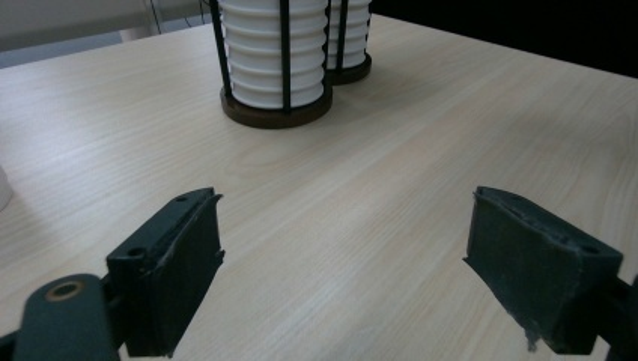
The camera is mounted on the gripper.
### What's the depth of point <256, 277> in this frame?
Roughly 17.2 centimeters.

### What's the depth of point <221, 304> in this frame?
Roughly 16.0 centimeters.

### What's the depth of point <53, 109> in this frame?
Roughly 30.1 centimeters.

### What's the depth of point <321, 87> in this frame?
Roughly 29.6 centimeters.

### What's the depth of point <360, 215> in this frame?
Roughly 20.8 centimeters.

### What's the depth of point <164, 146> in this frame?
Roughly 26.0 centimeters.

